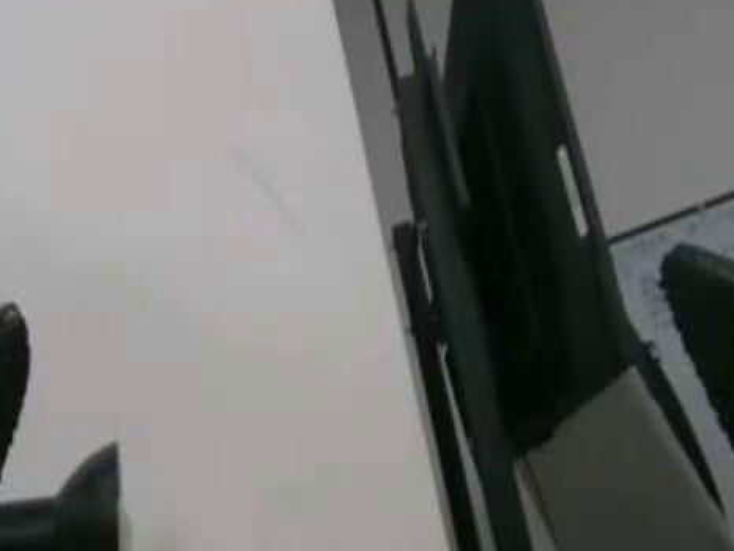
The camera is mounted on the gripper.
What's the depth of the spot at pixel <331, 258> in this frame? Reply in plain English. Estimated at 36.4 inches.
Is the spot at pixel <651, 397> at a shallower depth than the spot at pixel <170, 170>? no
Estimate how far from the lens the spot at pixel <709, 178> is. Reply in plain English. Maybe 124.4 inches.
